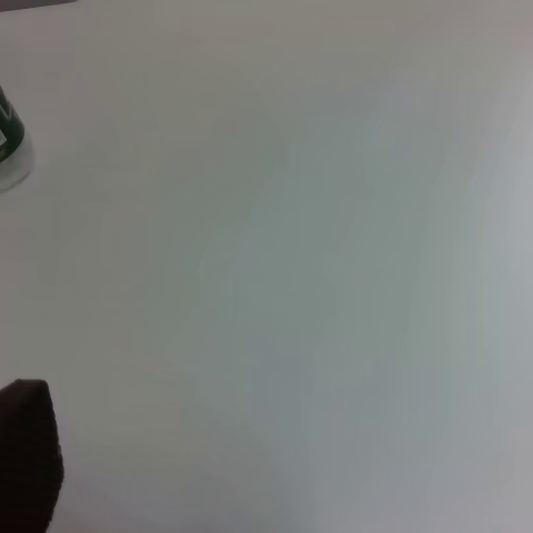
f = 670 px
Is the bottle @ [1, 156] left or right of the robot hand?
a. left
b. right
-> a
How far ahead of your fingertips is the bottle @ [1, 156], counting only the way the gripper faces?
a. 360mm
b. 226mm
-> a
